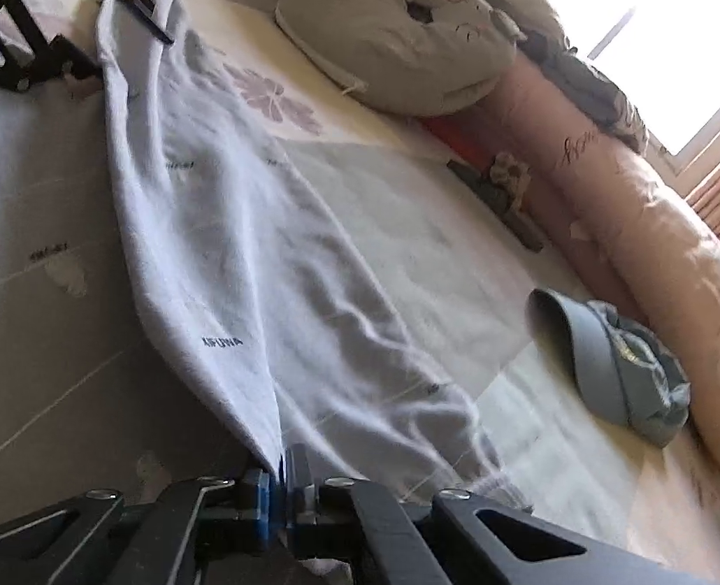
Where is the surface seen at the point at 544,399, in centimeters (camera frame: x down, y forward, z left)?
(7.9, 37.7, -14.4)

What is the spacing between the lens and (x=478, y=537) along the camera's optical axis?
71 mm

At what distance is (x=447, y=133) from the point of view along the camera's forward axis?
2.506ft

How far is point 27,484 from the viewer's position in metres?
0.114

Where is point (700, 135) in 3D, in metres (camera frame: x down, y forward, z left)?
(-0.755, 1.983, -1.616)

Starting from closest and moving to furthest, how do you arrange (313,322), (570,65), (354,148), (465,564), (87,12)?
(465,564)
(313,322)
(87,12)
(354,148)
(570,65)

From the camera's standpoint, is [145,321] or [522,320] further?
[522,320]

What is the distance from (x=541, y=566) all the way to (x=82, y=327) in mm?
158

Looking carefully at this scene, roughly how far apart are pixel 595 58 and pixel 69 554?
9.017 feet

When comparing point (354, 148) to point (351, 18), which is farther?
point (351, 18)

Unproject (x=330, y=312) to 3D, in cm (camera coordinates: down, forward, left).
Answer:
(0.8, 21.9, 1.2)

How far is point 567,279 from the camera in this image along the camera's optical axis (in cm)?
68.4

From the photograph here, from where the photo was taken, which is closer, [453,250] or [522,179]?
[453,250]

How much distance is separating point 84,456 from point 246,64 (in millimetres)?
443

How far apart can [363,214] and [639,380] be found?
328 millimetres

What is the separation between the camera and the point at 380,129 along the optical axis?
1.907 feet

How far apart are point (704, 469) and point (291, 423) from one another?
0.736 m

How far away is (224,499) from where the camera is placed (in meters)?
0.093

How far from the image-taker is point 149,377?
16.6 centimetres

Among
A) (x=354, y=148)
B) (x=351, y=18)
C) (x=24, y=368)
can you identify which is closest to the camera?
(x=24, y=368)

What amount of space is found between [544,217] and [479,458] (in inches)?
25.86

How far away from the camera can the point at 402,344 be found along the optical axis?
8.93 inches

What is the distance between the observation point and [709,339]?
65.3cm
